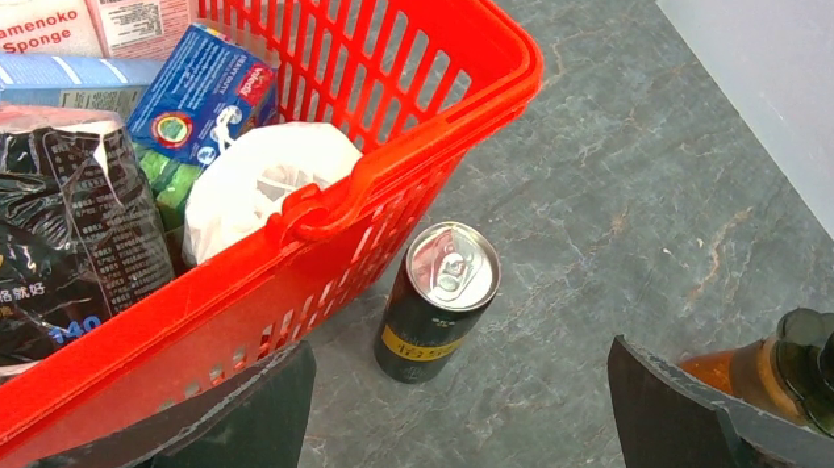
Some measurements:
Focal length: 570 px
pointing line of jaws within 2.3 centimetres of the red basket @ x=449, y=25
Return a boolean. True
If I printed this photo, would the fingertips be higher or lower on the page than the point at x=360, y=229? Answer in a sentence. The fingertips are lower in the photo.
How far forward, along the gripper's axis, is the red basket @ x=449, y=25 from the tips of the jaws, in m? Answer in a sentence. The forward offset of the red basket @ x=449, y=25 from the gripper's fingertips along the tool axis is 0.201 metres.
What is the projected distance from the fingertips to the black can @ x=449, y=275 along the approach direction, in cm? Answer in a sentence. The fingertips would draw level with the black can @ x=449, y=275 after a forward move of 12.2 centimetres.
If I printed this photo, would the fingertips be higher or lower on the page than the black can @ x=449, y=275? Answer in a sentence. In the photo, the fingertips appear lower than the black can @ x=449, y=275.
